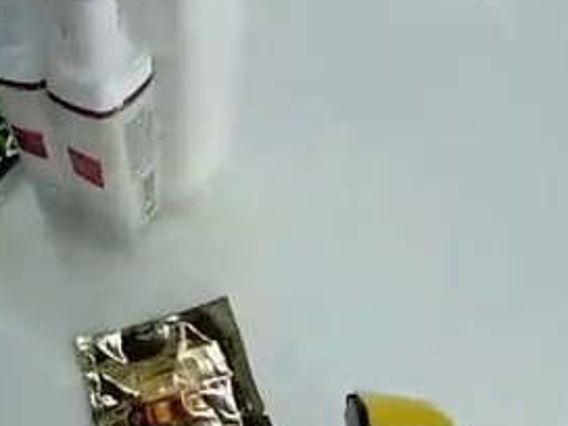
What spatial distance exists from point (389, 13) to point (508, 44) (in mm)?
134

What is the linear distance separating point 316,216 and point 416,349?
0.257 ft

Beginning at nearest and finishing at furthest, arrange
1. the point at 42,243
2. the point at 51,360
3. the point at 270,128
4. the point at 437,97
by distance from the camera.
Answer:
the point at 51,360, the point at 42,243, the point at 270,128, the point at 437,97

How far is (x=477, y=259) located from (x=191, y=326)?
14.9 centimetres

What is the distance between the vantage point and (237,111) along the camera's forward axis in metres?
0.24

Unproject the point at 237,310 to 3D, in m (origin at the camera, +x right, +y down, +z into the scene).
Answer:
(-0.018, 0.040, 0.176)

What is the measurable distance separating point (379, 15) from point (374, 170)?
177mm

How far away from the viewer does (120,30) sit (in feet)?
0.34

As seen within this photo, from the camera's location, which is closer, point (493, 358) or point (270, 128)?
point (493, 358)

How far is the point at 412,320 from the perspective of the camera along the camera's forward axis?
0.19 meters

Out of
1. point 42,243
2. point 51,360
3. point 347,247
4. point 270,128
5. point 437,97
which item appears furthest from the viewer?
point 437,97

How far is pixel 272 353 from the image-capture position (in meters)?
0.17

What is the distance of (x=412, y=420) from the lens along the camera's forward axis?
0.301 ft

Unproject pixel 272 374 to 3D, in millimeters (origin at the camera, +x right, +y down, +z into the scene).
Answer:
(-2, 63, 165)

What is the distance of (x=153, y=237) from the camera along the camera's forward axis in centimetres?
18.7

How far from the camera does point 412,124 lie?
0.26 meters

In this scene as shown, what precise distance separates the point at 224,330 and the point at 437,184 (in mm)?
145

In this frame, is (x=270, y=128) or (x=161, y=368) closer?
(x=161, y=368)

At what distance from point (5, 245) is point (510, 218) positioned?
0.888ft

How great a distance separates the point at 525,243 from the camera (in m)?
0.23

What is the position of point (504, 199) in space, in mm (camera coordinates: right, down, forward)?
(137, -7, 246)

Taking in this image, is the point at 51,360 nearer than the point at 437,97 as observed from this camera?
Yes

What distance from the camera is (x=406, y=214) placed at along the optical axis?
0.732 feet
